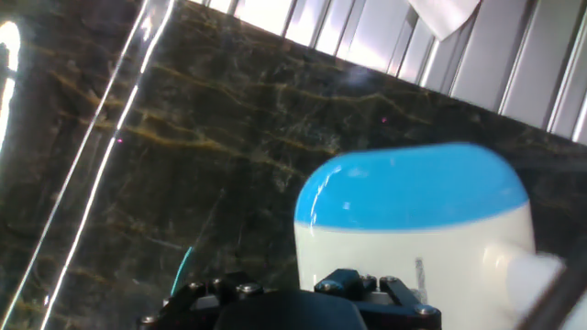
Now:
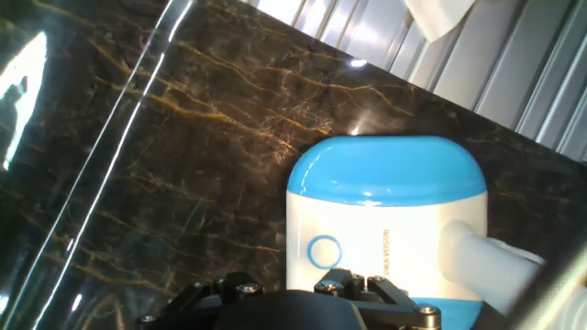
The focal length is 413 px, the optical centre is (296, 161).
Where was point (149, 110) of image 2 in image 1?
[124, 144]
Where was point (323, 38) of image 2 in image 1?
[318, 47]
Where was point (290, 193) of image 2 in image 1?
[298, 224]
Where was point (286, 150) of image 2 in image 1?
[289, 176]
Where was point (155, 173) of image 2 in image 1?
[136, 217]
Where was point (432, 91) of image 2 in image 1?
[449, 94]
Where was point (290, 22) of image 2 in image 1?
[279, 31]
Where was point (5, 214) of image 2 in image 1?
out of view
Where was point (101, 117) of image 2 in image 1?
[68, 157]
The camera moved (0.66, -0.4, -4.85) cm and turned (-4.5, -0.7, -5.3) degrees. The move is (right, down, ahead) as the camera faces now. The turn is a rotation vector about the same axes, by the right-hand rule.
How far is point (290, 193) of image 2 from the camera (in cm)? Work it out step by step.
Match in image 1: (298, 224)
Lens distortion: small
With the camera's turn undone = (298, 224) rotated by (4.5, 0.7, 5.3) degrees = (299, 191)
Shift in x = 299 - 290 = 9 px, too small to triangulate
Estimated depth ≈ 32.7 cm
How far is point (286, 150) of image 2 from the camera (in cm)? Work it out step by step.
Match in image 1: (289, 176)
Lens distortion: small
With the camera's turn undone = (289, 176) rotated by (4.5, 0.7, 5.3) degrees = (294, 143)
Shift in x = 294 - 286 = 8 px, too small to triangulate
Estimated depth ≈ 33.9 cm
